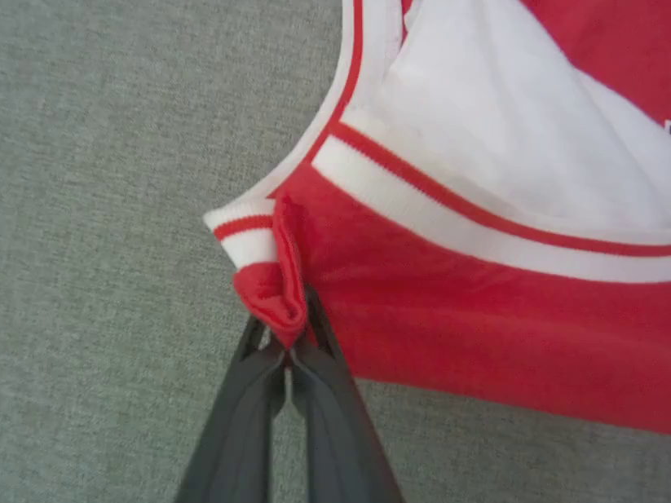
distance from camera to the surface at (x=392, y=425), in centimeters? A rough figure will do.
approx. 13 centimeters

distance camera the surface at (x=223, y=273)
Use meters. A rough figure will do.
approx. 0.13 meters

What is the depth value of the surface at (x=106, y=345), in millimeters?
approx. 118 millimeters

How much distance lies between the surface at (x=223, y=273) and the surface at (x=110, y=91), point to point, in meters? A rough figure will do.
approx. 0.08 meters

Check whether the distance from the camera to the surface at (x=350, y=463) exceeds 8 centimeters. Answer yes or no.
no

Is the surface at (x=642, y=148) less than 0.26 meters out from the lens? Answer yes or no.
yes

